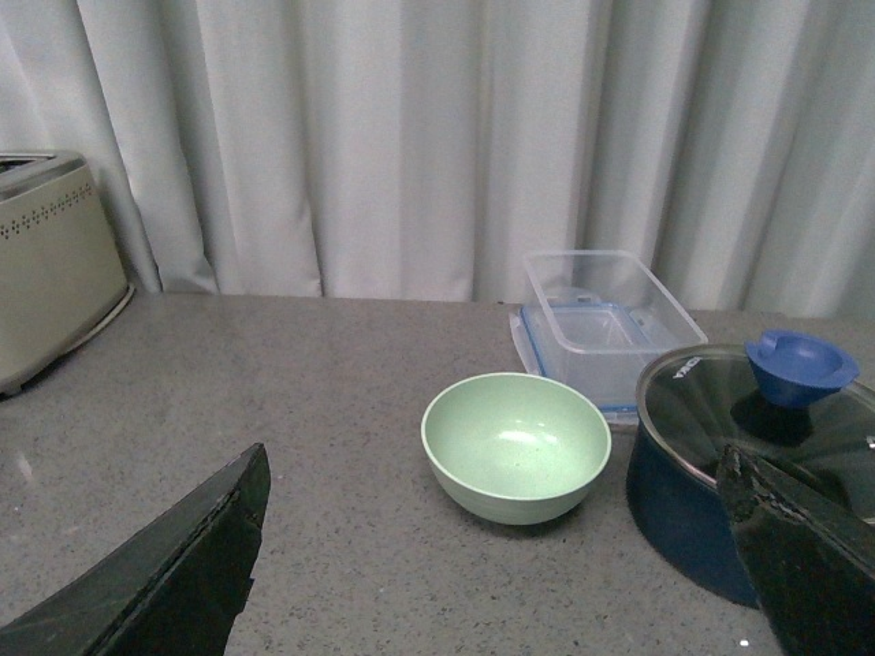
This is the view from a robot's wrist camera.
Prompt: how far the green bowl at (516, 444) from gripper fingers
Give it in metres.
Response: The gap is 0.362 metres.

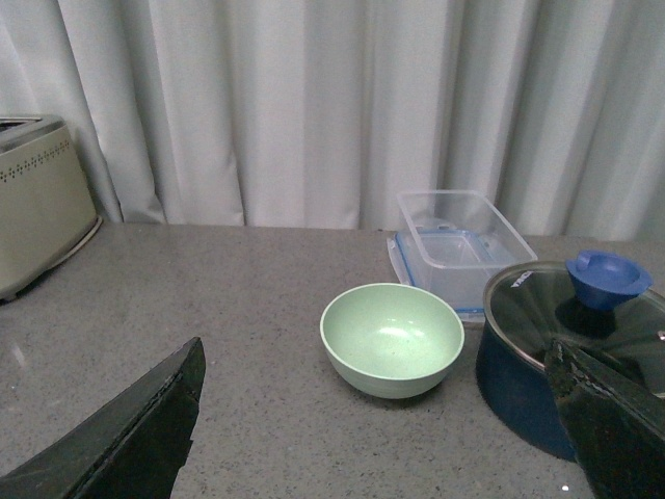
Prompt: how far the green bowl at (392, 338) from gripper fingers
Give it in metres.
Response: The gap is 0.362 metres.

